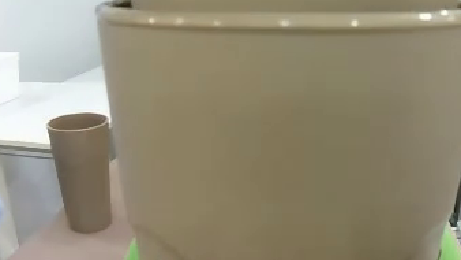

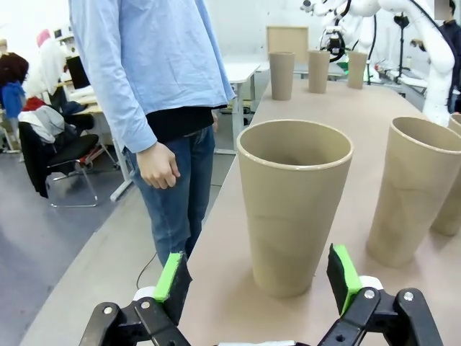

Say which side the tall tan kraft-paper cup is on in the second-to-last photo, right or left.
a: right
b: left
b
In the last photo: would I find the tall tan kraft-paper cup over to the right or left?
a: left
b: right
b
